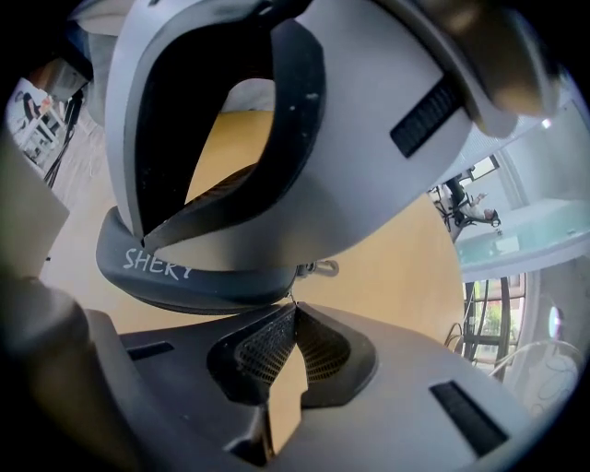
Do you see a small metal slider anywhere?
Yep.

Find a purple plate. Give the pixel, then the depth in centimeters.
Not in view.

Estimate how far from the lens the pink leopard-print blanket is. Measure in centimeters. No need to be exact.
No pink leopard-print blanket in view.

